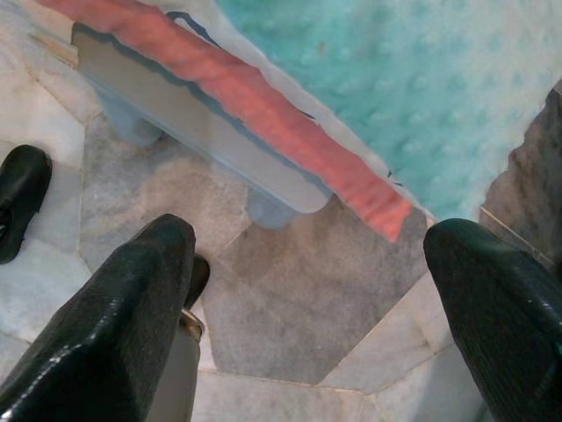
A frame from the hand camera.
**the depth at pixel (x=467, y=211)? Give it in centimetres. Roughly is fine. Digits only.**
23

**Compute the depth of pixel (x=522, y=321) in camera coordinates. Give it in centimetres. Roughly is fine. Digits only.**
6

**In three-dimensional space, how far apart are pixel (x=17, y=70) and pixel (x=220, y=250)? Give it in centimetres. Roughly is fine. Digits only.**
44

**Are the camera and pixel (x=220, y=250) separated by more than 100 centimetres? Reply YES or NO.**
NO

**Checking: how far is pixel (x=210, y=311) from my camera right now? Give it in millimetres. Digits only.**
640

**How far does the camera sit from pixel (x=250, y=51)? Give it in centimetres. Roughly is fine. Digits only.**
21

